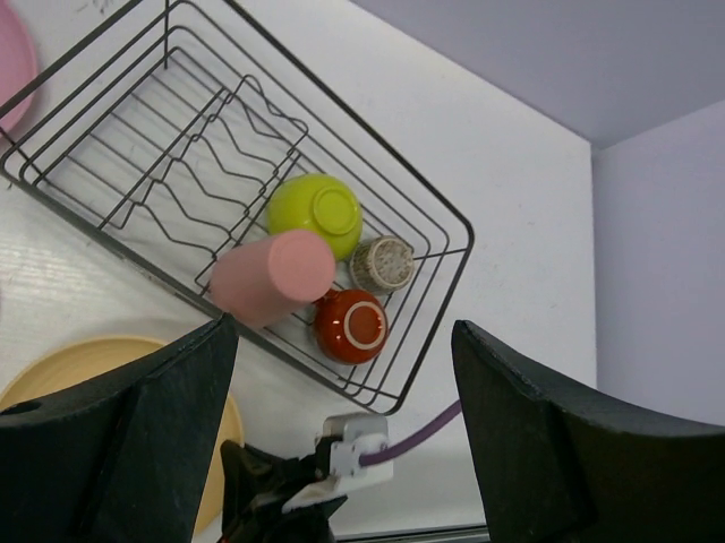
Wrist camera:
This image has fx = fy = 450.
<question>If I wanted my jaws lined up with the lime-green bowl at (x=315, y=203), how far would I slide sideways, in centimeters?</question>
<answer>4.4 centimeters to the left</answer>
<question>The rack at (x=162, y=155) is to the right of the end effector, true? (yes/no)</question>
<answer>No</answer>
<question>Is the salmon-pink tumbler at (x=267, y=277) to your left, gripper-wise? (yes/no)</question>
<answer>Yes</answer>
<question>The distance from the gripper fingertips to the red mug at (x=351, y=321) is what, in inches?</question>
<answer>Around 12.1 inches</answer>
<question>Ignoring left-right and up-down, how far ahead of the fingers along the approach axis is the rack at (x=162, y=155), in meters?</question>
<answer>Around 0.305 meters</answer>
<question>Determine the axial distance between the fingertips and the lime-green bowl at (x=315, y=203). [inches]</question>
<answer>Around 10.4 inches</answer>
